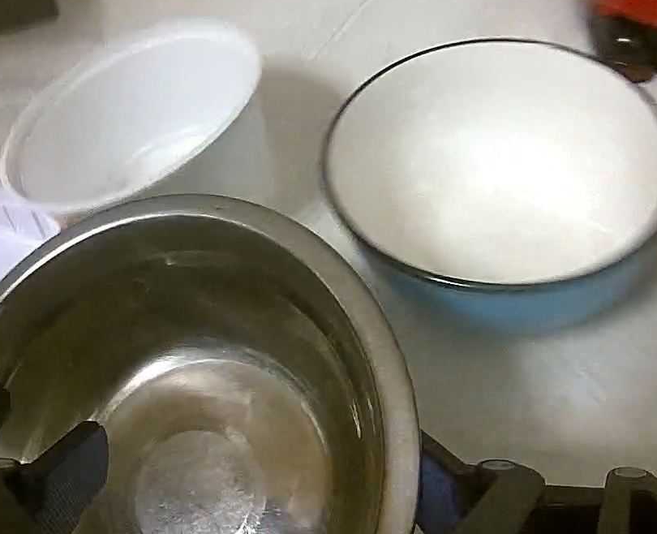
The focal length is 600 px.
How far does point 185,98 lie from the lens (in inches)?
13.66

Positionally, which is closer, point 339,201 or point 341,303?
point 341,303

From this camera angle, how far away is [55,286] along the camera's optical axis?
0.159 m

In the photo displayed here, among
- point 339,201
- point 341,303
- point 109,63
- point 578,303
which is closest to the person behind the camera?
point 341,303

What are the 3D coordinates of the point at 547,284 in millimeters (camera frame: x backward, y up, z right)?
(-186, -5, 71)

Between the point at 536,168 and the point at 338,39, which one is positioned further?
the point at 338,39

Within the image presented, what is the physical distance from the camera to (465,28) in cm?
36.8

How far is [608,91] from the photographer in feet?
0.785

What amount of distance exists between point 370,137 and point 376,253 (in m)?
0.069

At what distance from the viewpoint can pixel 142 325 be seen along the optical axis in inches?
6.35

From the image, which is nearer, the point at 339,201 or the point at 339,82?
the point at 339,201

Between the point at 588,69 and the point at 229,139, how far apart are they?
16.6 centimetres

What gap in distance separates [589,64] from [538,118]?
0.121 feet

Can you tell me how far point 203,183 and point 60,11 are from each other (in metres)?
0.265

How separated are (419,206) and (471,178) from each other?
31mm

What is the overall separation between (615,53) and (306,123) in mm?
203

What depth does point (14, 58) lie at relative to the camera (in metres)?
0.430

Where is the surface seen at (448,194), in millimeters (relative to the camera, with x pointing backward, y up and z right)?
(-303, 37, 62)

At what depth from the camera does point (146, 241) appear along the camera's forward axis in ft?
0.492

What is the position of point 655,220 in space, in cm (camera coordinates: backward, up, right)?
(-18.7, 1.7, 11.4)

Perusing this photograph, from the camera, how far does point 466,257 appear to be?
0.284 m

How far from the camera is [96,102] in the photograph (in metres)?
0.334

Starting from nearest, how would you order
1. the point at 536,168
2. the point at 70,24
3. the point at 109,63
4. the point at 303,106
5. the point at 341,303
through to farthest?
1. the point at 341,303
2. the point at 536,168
3. the point at 109,63
4. the point at 303,106
5. the point at 70,24
